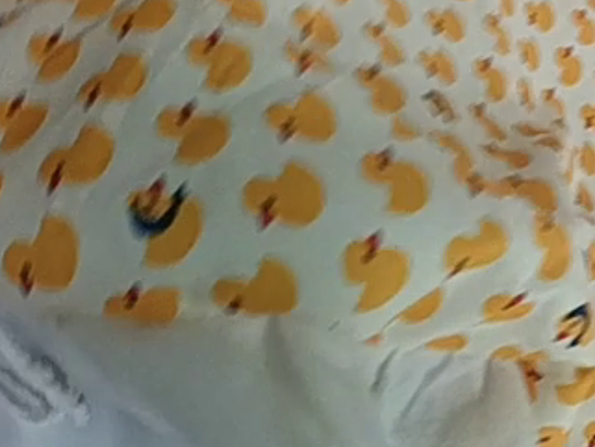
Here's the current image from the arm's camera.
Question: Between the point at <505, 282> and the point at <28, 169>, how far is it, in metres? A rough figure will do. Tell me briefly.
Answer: The distance separating the point at <28, 169> and the point at <505, 282> is roughly 0.11 m.

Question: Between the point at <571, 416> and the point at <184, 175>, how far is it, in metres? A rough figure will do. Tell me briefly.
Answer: The distance separating the point at <184, 175> and the point at <571, 416> is roughly 0.14 m.

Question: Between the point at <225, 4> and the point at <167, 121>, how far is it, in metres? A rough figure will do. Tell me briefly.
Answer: The distance separating the point at <167, 121> and the point at <225, 4> is roughly 0.04 m.

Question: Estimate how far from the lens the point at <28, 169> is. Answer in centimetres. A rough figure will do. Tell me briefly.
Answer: Seen from the camera, the point at <28, 169> lies at a depth of 13 cm.

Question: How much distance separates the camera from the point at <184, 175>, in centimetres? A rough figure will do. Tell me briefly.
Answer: From where the picture was taken, the point at <184, 175> is about 14 cm away.

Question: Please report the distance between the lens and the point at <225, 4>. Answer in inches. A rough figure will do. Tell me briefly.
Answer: The point at <225, 4> is at a depth of 6 in.

